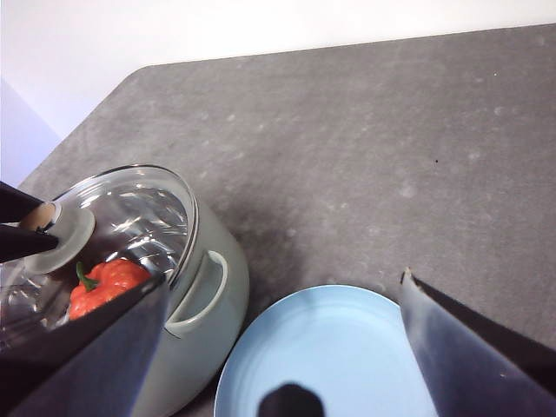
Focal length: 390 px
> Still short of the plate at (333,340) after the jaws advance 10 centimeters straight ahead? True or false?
true
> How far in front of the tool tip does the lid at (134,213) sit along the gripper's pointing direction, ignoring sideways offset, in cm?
30.2 centimeters
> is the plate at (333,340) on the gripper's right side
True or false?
true
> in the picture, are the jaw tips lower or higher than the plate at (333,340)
higher
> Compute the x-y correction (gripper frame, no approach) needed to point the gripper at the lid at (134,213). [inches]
left: 6.8 inches, down: 3.8 inches
